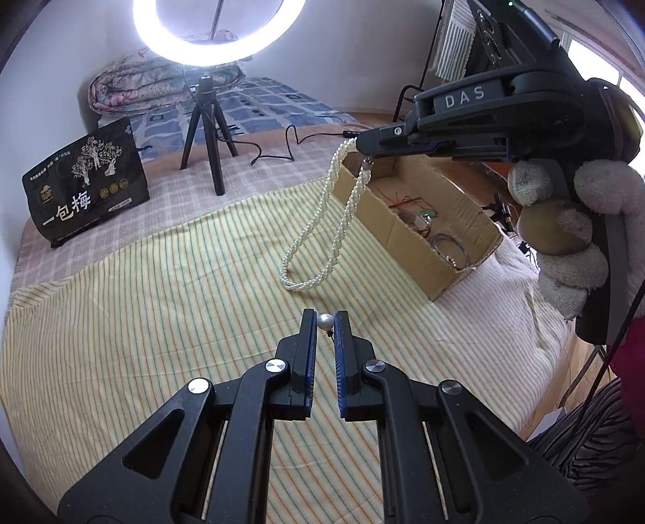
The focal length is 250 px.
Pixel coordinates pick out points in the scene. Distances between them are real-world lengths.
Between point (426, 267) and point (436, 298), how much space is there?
0.146 feet

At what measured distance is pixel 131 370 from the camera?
0.173 metres

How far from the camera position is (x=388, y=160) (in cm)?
43.9

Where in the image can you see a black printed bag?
(84,181)

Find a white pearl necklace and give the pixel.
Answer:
[322,225]

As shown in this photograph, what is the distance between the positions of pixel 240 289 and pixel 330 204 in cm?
19.5

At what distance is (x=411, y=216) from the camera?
14.49 inches

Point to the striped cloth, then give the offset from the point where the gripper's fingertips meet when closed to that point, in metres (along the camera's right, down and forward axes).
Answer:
(161, 302), offset (-0.182, 0.019, 0.103)

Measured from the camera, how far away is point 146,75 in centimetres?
59.9

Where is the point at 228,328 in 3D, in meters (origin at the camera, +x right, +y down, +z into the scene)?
(-0.095, 0.074, 0.230)

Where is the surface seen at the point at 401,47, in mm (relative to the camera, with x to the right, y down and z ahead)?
(661, -1756, 1483)

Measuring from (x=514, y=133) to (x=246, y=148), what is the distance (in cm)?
50.3

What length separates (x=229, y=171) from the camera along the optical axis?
1.367 ft

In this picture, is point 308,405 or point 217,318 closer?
point 308,405

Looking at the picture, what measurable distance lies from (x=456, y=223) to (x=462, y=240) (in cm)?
3.5

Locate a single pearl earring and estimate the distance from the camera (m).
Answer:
[324,321], 0.118 m

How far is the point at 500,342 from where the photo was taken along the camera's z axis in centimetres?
25.6

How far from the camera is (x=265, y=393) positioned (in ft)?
0.214

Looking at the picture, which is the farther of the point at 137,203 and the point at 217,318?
the point at 137,203

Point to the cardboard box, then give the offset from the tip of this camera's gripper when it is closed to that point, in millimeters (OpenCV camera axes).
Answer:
[407,246], offset (103, -45, 161)

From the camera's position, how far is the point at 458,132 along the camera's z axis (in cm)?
10.0

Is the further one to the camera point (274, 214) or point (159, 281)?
point (274, 214)
